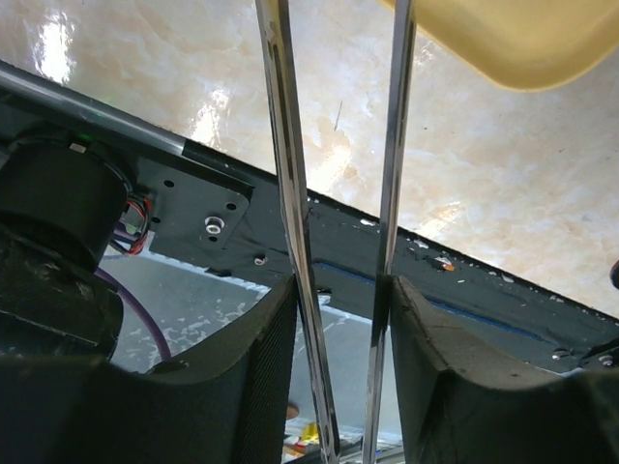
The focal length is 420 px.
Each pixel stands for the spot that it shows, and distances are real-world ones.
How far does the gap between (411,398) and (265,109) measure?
0.575 ft

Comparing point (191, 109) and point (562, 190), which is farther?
point (562, 190)

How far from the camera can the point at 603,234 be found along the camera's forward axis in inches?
11.35

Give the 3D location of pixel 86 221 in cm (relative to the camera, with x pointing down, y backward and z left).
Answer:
(-0.5, -23.1, 11.8)

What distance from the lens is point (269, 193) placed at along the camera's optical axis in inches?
10.99

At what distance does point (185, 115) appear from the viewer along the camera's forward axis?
23.7cm

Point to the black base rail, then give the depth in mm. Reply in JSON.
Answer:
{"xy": [468, 291], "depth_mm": 359}

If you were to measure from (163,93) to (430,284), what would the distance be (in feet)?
0.822

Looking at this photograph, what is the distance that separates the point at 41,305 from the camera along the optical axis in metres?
0.177

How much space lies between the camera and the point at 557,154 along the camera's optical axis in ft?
0.771

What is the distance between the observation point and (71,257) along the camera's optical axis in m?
0.228

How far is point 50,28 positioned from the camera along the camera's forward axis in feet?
0.667

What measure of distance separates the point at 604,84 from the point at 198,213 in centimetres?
24.9

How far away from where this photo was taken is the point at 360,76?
0.209 m

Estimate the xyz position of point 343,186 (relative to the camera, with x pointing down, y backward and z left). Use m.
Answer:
(-0.030, -0.271, -0.023)

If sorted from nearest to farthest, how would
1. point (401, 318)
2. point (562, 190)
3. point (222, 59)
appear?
point (401, 318)
point (222, 59)
point (562, 190)

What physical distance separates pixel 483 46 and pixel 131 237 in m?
0.255

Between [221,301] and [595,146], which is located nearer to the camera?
[595,146]
